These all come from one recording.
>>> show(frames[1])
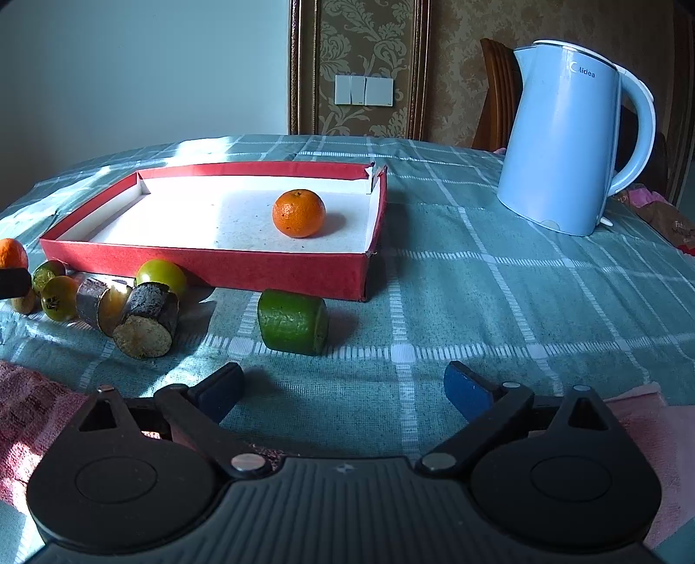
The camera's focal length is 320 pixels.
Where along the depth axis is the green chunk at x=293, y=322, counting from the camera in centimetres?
15.7 cm
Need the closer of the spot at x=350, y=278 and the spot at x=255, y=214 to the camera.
the spot at x=350, y=278
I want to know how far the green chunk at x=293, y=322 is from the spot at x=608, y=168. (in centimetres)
40.2 cm
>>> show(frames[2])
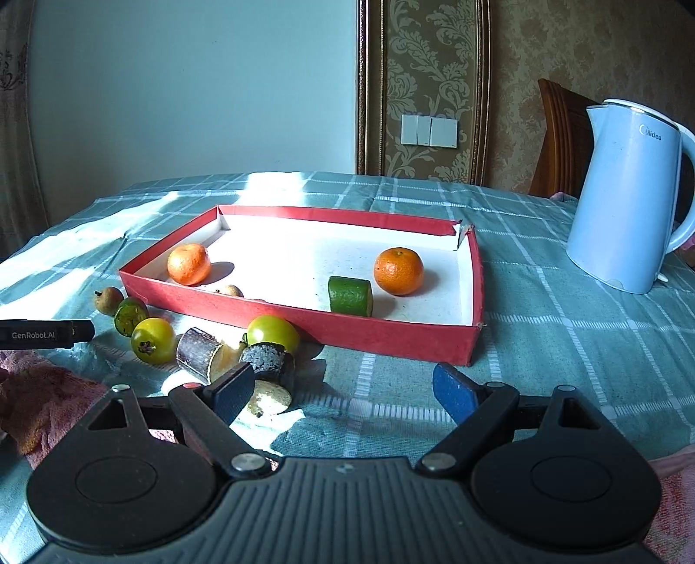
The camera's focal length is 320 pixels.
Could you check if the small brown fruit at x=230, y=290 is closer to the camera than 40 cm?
yes
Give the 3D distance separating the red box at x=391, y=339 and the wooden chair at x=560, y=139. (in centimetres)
104.1 cm
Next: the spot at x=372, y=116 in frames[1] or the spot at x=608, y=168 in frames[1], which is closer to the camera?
the spot at x=608, y=168 in frames[1]
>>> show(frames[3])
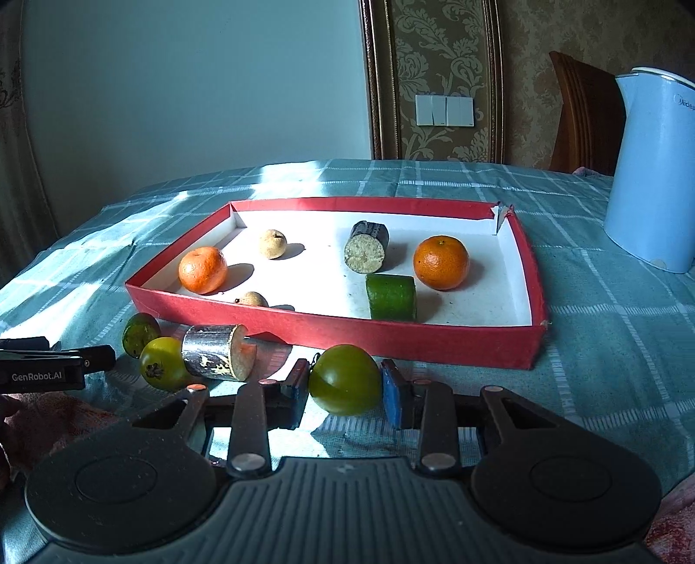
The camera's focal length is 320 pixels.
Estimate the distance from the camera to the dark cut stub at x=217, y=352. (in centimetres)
16.9 cm
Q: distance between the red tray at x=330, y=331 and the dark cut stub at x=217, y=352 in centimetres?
6.6 cm
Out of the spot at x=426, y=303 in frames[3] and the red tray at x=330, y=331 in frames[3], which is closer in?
the red tray at x=330, y=331 in frames[3]
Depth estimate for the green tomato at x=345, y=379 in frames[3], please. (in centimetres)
12.2 cm
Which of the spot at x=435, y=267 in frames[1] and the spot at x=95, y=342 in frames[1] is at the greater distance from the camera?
the spot at x=435, y=267 in frames[1]
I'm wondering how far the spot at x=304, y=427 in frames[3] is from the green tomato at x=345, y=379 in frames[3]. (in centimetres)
5.5 cm
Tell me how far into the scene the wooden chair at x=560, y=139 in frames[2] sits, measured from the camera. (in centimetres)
80.2 cm
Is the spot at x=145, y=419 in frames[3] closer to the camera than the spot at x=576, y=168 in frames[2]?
yes
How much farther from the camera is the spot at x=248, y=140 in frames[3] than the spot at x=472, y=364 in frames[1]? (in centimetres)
68.4 cm
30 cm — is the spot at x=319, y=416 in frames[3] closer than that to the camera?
yes
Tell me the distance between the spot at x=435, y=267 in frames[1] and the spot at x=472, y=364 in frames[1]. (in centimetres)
9.5 cm
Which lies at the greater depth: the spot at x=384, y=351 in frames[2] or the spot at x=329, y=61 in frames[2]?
the spot at x=329, y=61 in frames[2]
